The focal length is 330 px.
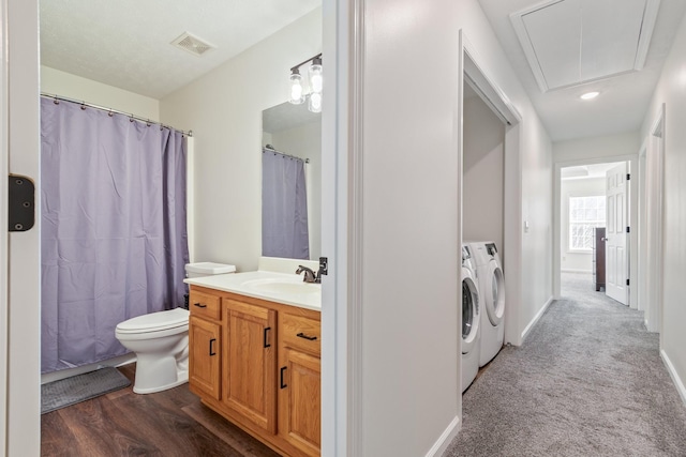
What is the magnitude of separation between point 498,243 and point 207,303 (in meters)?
2.60

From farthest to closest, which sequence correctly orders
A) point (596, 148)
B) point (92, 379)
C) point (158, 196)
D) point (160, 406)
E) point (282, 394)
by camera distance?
point (596, 148) → point (158, 196) → point (92, 379) → point (160, 406) → point (282, 394)

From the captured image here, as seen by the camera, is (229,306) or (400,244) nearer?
(400,244)

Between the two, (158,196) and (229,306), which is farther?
(158,196)

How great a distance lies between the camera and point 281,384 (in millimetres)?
1498

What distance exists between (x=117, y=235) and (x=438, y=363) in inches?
102

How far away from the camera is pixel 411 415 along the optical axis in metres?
1.34

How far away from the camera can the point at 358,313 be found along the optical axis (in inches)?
42.1

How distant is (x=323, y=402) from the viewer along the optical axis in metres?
1.12

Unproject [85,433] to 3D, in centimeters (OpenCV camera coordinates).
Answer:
(-138, 110, 178)

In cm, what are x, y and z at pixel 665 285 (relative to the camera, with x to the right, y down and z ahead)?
(260, 46, 268)

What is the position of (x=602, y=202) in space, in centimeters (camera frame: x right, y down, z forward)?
(625, -62, 798)

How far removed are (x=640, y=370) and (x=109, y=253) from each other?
4185mm

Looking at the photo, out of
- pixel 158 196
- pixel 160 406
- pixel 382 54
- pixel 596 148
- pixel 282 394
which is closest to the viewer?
pixel 382 54

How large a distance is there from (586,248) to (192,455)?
31.2 feet

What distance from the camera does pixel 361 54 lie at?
3.52ft

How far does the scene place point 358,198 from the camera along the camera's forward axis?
107cm

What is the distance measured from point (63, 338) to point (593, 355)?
418 centimetres

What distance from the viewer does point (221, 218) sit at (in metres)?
2.87

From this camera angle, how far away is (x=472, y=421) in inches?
73.1

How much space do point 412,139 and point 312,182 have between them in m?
1.06

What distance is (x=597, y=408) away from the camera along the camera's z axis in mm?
1983

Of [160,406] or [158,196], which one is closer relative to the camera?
[160,406]
